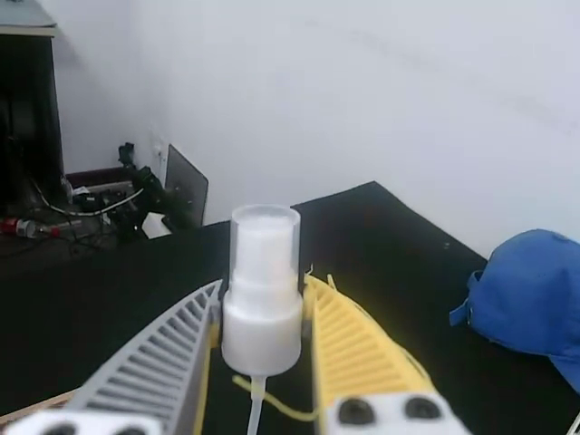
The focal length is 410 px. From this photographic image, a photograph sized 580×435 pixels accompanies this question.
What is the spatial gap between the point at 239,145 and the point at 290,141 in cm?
19.9

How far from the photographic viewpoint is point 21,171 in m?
1.438

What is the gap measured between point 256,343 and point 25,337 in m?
0.357

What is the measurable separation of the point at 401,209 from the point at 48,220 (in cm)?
128.1

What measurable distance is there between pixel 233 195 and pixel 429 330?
0.732 meters

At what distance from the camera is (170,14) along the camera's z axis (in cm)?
114.3

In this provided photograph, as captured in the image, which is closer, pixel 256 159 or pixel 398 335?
pixel 398 335

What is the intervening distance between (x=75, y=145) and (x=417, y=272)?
1.387 m

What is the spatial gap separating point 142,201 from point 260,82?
817mm

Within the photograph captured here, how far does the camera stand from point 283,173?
0.934 meters

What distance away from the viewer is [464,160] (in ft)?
1.970

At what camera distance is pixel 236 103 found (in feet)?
3.312

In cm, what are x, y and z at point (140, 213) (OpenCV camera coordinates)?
(-50.4, 0.3, 149.4)

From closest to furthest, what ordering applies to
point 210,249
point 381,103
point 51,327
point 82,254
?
1. point 51,327
2. point 210,249
3. point 381,103
4. point 82,254

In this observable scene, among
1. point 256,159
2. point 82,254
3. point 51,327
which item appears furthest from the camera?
point 82,254

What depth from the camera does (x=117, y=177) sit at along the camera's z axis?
163.9 cm

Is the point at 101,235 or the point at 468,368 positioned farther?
the point at 101,235

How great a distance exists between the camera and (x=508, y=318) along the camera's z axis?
475 mm

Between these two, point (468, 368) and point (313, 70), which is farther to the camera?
point (313, 70)

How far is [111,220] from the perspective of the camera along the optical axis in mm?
1502

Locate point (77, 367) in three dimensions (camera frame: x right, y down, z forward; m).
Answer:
(-0.180, 0.138, 0.366)

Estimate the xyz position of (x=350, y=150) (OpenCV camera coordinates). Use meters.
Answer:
(0.132, -0.115, 0.763)

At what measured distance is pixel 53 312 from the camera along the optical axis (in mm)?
409
